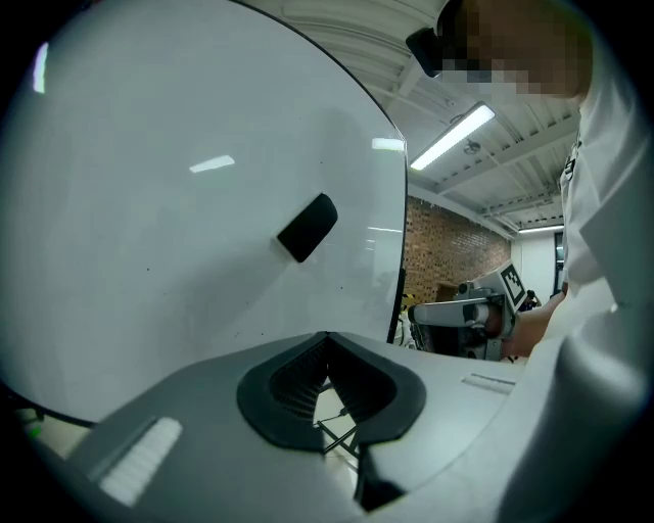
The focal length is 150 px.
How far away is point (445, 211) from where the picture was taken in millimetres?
2978

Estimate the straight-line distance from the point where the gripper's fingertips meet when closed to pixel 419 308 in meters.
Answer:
0.120

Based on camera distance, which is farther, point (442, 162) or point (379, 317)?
point (442, 162)

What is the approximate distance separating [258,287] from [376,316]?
0.368 meters

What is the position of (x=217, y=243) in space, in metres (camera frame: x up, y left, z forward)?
(0.019, 0.135, 0.164)

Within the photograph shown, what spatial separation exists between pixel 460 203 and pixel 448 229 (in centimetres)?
98.4

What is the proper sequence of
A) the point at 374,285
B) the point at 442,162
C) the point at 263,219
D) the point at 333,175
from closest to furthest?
the point at 263,219
the point at 333,175
the point at 374,285
the point at 442,162

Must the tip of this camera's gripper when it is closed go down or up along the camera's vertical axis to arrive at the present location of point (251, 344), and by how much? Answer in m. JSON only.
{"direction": "down", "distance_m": 0.074}

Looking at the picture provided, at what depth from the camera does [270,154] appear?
196mm

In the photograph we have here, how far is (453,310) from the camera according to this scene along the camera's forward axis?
0.147 metres

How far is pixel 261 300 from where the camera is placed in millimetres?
206

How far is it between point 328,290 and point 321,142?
29.1cm

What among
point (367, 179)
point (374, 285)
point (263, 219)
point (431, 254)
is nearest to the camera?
point (263, 219)

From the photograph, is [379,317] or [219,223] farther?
[379,317]

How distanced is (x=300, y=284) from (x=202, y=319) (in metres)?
0.151

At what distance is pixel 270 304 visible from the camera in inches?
8.51

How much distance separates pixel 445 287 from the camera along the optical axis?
162.7 cm

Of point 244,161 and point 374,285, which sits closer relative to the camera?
point 244,161

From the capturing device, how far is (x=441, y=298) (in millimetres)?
1653

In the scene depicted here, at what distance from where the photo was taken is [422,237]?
9.261 feet

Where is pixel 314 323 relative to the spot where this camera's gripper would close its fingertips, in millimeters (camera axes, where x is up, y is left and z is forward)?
(-68, 34, 165)

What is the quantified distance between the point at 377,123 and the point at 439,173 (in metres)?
3.270

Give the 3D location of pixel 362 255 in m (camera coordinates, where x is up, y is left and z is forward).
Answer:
(0.007, -0.082, 0.363)

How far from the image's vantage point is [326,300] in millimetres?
293

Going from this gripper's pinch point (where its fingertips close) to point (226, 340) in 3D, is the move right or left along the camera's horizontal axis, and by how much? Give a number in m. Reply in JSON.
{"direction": "left", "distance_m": 0.147}

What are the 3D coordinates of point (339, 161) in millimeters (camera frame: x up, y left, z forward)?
(204, -24, 292)

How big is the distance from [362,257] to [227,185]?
11.93 inches
